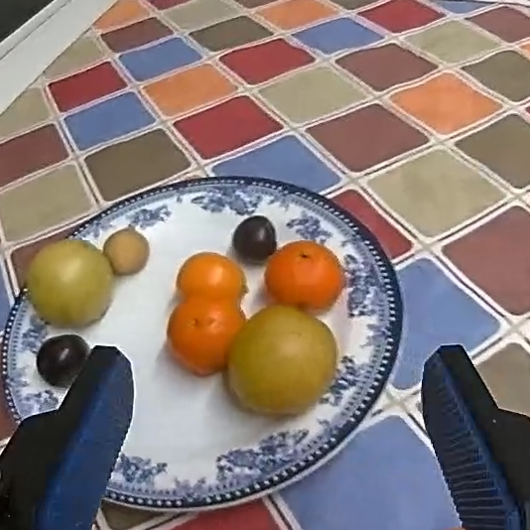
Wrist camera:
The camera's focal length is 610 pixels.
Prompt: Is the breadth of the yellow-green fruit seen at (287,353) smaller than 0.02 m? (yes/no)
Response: No.

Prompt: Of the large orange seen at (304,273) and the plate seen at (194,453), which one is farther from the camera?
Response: The large orange.

